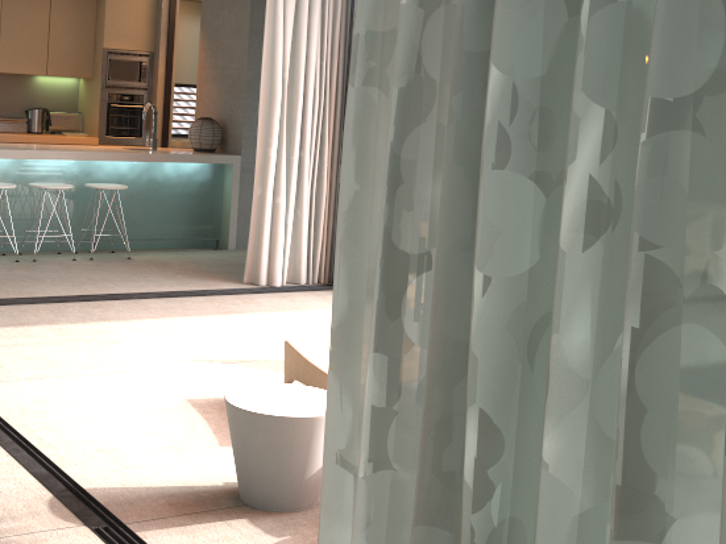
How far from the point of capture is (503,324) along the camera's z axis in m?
1.87

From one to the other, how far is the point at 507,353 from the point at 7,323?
5960mm

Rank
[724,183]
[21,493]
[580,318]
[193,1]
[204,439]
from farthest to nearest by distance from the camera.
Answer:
[193,1], [204,439], [21,493], [580,318], [724,183]

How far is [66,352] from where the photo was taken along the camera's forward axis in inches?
263

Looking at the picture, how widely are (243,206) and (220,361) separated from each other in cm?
444

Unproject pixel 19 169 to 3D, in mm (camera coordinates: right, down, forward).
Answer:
(-2970, -881, 9869)

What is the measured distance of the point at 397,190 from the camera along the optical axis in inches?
83.8

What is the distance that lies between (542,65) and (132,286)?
7.27m

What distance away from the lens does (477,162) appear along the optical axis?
194cm

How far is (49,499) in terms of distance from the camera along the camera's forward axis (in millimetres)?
4367

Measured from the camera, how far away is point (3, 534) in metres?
4.02

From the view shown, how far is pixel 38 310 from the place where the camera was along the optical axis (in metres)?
7.76

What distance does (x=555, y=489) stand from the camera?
1823 millimetres

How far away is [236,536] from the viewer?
4.23m

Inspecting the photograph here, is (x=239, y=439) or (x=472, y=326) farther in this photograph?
(x=239, y=439)

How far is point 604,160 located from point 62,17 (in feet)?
36.5

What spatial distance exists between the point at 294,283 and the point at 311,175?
88 cm

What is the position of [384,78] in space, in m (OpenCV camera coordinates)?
(0.04, -0.37, 2.20)

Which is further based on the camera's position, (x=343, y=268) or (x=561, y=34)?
(x=343, y=268)

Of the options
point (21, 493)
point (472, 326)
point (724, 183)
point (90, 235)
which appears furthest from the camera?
point (90, 235)

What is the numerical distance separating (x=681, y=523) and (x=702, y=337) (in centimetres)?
27

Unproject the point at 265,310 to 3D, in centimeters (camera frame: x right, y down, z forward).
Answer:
(-70, 27, 836)

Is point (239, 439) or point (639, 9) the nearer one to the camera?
point (639, 9)
